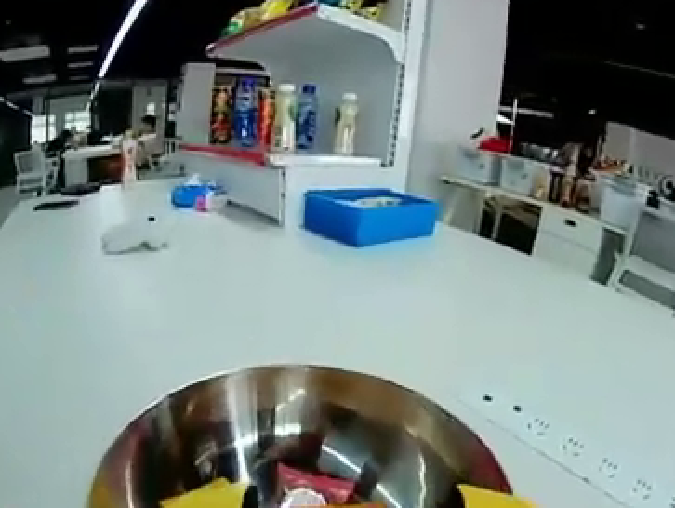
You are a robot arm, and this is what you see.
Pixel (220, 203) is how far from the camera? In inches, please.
42.3 inches

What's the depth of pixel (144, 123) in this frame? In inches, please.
232.0 inches

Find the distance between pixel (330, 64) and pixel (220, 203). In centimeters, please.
53.6 centimeters

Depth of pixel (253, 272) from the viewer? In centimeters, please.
63.3 centimeters

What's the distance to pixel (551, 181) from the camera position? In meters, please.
2.083 meters

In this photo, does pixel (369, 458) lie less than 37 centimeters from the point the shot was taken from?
yes

